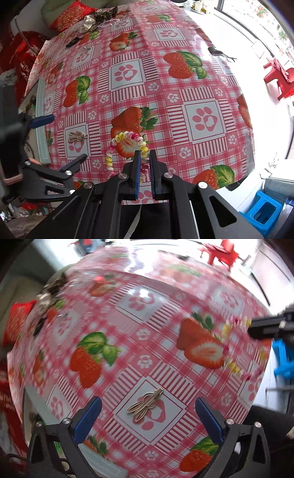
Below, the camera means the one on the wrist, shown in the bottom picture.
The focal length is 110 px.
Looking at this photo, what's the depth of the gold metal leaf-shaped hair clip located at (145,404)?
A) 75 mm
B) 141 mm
B

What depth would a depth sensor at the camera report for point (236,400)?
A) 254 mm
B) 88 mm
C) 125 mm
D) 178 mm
C

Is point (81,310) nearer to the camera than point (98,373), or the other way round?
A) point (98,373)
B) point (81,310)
A

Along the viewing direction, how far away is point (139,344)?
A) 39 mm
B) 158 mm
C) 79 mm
B

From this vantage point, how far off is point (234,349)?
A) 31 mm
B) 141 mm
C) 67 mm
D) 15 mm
B

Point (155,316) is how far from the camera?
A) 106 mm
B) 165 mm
B

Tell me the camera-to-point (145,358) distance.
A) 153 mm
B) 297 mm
A

